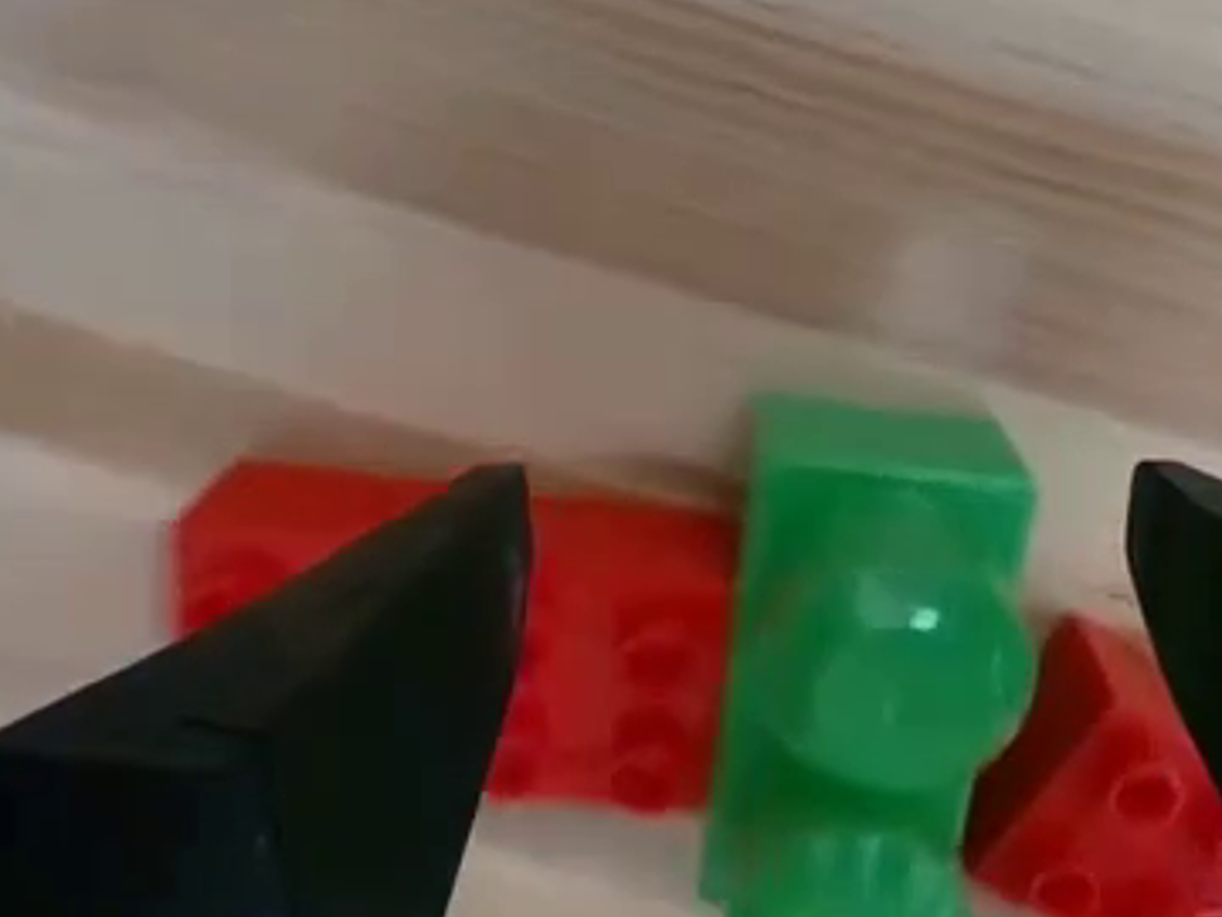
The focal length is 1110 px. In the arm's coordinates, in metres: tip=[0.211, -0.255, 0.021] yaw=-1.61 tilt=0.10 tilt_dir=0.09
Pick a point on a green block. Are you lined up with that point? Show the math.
Green block: at (880, 630)
Going straight down, the gripper lands at: (832, 434)
Error right in the image ≈ 0.004 m
Error up in the image ≈ -0.016 m
Image right, in the arm's axes = (cos(yaw), sin(yaw)) = (cos(-1.61), sin(-1.61)) = (-0.039, -0.999)
Image up, in the arm's axes = (-sin(yaw), cos(yaw)) = (0.999, -0.039)
Move = error right · image right + error up · image up = 0.004 · (-0.039, -0.999) + (-0.016) · (0.999, -0.039) = (-0.016, -0.003) m
Target = tip + move = (0.211, -0.255) + (-0.016, -0.003) = (0.195, -0.258) m
Distance to move = √((-0.016)² + (-0.003)²) = 0.016 m
Lined up (within 0.02 m)? 0.016 < 0.02, so yes
